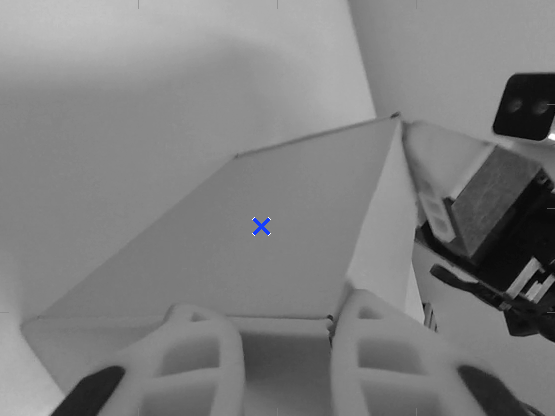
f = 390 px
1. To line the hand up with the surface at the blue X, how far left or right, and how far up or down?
left: 1.1 cm / up: 0.1 cm
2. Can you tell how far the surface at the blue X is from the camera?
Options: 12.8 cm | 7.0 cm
12.8 cm
